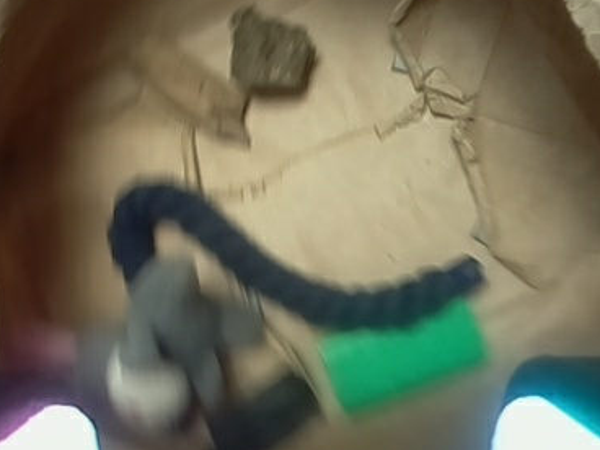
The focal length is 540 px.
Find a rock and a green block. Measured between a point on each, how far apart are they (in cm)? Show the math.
Rock: at (274, 52), depth: about 22.1 cm
Green block: at (403, 359), depth: about 20.6 cm
Difference in the image plane: about 13.2 cm
Depth difference = 22.1 - 20.6 = 1.5 cm
Total distance = sqrt(difference in the image plane^2 + depth difference^2) = sqrt(13.2^2 + 1.5^2) = 13.3 cm
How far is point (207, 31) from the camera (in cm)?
24.3
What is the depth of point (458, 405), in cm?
20.7
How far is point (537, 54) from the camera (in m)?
0.221
